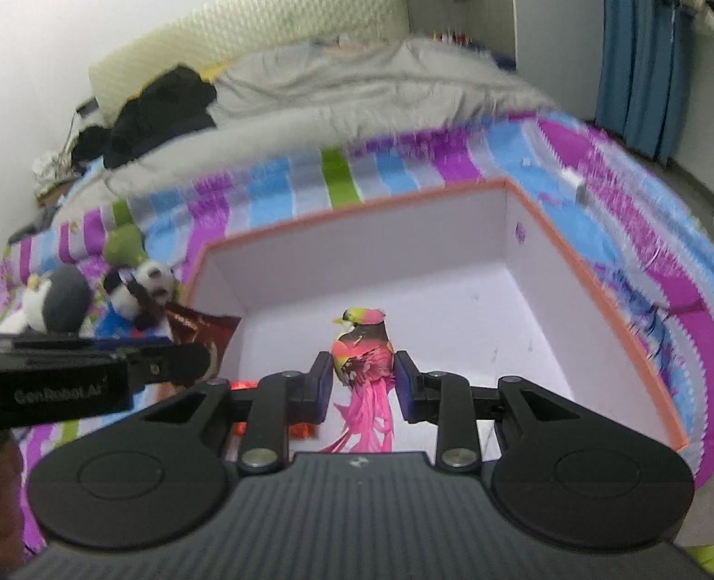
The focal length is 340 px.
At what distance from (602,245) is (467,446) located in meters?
0.435

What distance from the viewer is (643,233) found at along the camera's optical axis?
0.355 metres

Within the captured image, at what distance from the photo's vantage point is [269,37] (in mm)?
1360

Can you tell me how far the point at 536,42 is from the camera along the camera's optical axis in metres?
1.222

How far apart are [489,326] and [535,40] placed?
176.1 cm

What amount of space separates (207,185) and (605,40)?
2.230m

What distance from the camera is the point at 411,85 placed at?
2.260ft

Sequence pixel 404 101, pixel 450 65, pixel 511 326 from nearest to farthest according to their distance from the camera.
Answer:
pixel 511 326, pixel 404 101, pixel 450 65

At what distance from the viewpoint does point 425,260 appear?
383mm

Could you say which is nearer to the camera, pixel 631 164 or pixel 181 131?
pixel 631 164

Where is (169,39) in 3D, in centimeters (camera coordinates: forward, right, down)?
(122.5, -99.8, -130.7)

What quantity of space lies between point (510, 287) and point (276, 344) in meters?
0.272

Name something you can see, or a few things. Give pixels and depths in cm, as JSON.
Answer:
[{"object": "toy bird", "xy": [364, 352], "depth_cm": 15.1}]

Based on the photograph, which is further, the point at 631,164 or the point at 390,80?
the point at 390,80

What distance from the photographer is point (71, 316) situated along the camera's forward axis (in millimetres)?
430

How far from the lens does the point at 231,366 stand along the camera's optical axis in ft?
1.129

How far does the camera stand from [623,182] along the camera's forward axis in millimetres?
409

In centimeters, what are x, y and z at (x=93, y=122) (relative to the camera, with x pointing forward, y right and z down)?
(140.4, -159.6, -99.1)
